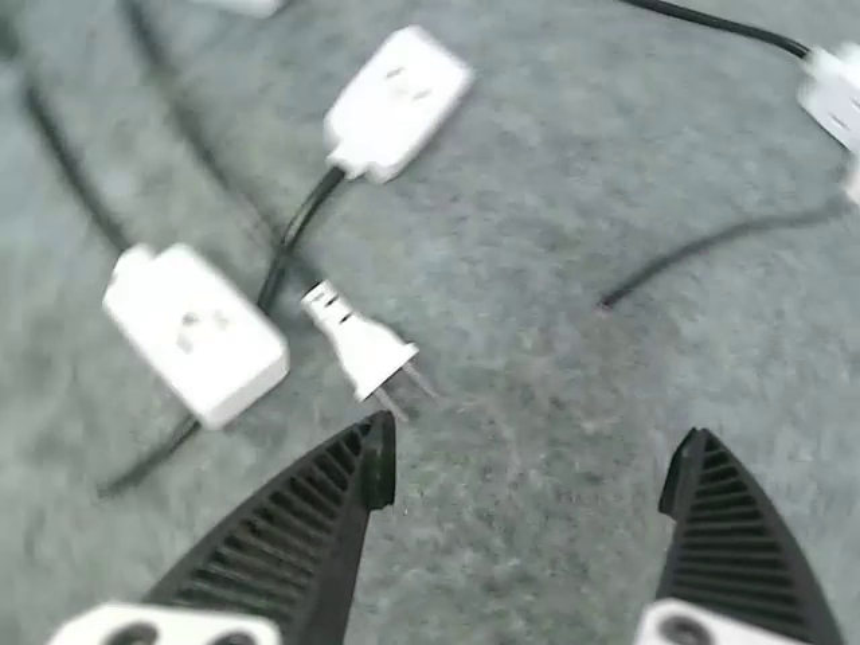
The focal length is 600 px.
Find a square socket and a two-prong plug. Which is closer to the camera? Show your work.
Square socket: pixel (195, 335), depth ~ 17.1 cm
Two-prong plug: pixel (360, 347), depth ~ 19.8 cm
Depths: 17.1 < 19.8
Closer: square socket
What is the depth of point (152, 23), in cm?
21.6
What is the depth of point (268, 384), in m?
0.182
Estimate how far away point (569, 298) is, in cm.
23.6
